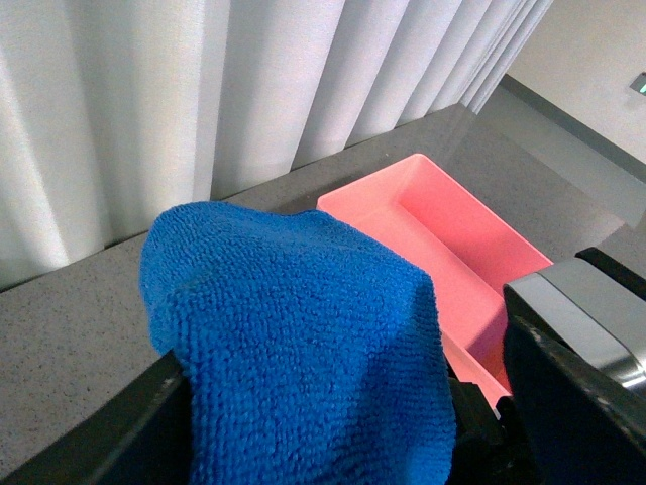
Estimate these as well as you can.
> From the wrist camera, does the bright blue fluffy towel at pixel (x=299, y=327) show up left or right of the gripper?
Left.
